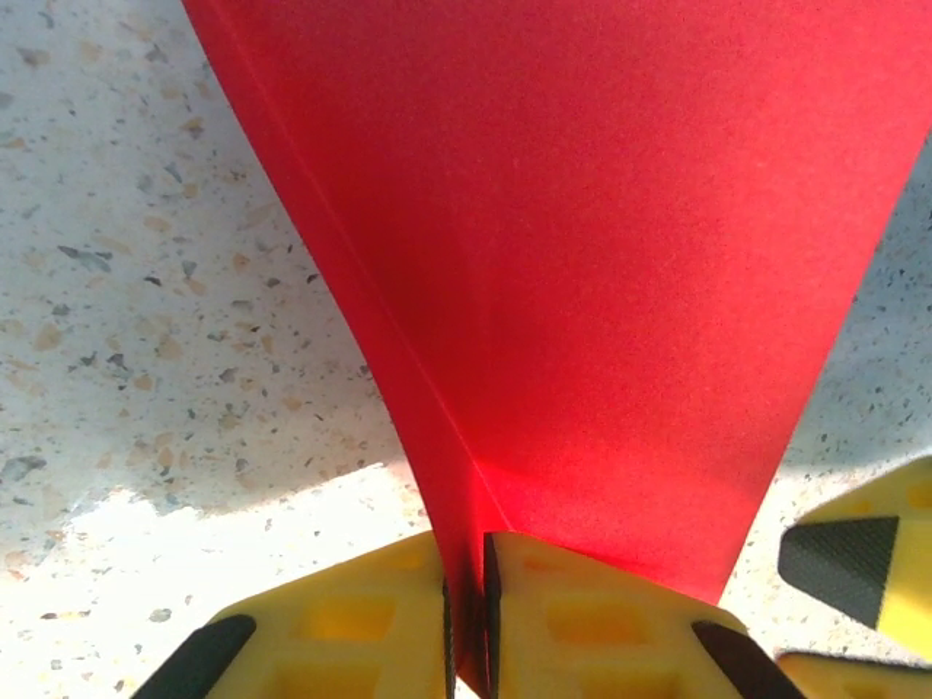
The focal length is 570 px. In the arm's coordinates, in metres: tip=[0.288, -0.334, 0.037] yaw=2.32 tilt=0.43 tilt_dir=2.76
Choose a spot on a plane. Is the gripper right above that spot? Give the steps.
Plane: at (583, 293)
Spot straight below the gripper: (473, 556)
Gap right in the picture ≈ 0.021 m
Gap up in the picture ≈ 0.042 m
Picture right, in the arm's axes = (cos(yaw), sin(yaw)) = (cos(2.32), sin(2.32)) = (-0.681, 0.732)
Picture up, in the arm's axes = (-sin(yaw), cos(yaw)) = (-0.732, -0.681)
Move = gap right * picture right + gap up * picture up = 0.021 * (-0.681, 0.732) + 0.042 * (-0.732, -0.681) = (-0.045, -0.013) m
Target = tip + move = (0.288, -0.334) + (-0.045, -0.013) = (0.243, -0.347) m
Length of the move = sqrt((-0.045)^2 + (-0.013)^2) = 0.047 m
Lined up (within 0.02 m)? 0.047 >= 0.02, so no
